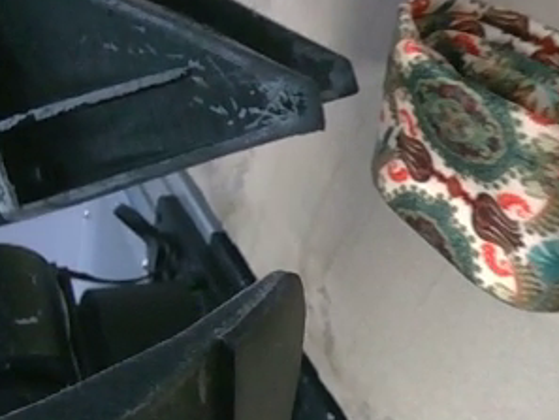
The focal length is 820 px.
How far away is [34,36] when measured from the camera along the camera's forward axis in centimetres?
22.3

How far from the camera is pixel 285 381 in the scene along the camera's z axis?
0.450 feet

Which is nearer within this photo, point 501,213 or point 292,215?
point 501,213

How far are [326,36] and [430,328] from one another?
135 millimetres

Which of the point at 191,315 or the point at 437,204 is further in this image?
the point at 191,315

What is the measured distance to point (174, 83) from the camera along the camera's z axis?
8.71 inches

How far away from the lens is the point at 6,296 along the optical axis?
403 millimetres

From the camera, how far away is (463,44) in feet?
0.719

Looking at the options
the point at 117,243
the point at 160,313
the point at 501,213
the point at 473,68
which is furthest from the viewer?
the point at 117,243

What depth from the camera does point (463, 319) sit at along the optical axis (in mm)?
272

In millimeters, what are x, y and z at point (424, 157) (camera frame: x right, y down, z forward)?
(38, -14, 212)

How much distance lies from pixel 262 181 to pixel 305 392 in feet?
0.349

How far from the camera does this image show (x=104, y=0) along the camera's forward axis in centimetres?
21.3

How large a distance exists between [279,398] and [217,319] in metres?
0.019

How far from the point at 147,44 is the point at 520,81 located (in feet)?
0.311

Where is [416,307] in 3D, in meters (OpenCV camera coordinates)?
(0.051, 0.036, 0.299)

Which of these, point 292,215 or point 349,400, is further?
point 292,215

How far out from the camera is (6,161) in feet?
0.725

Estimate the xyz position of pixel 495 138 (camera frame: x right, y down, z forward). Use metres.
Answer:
(0.050, -0.017, 0.184)

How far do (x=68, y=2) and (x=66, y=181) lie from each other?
4.5 cm

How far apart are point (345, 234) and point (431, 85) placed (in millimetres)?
152

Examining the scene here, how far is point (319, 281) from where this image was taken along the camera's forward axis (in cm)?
37.1

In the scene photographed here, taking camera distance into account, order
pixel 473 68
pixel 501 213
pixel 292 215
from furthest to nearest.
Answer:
pixel 292 215
pixel 473 68
pixel 501 213
